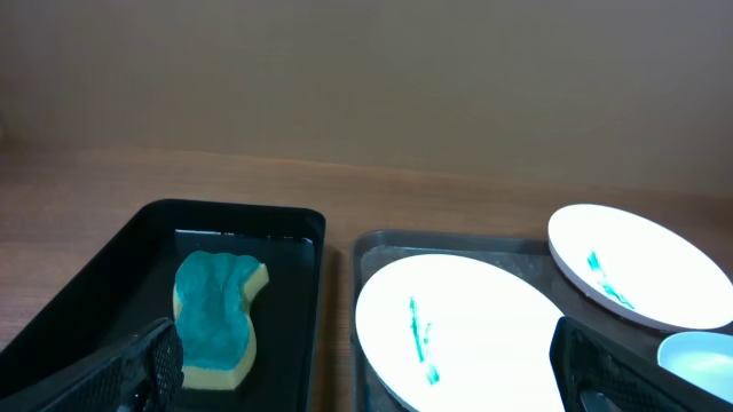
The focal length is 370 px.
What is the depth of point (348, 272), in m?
0.382
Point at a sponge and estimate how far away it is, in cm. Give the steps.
Location: (222, 278)
Edge pixels: (175, 314), (252, 328)
Span in pixels = sqrt((252 - 175)**2 + (328 - 314)**2) = 78 px
Physical span ~ 5.9 cm
Depth = focal length * physical span / span in pixels = 370 * 5.9 / 78 = 28.0 cm
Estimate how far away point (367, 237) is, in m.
0.416
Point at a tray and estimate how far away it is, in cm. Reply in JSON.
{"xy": [112, 299], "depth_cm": 31.5}
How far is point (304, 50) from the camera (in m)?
0.526
